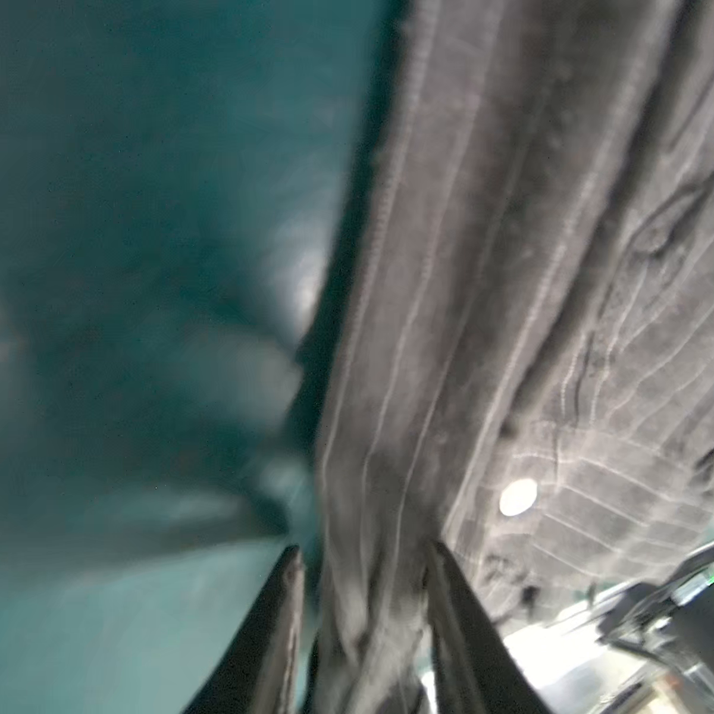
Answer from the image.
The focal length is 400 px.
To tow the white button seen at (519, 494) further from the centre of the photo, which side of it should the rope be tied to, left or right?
right

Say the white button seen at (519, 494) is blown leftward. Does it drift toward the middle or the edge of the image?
the middle

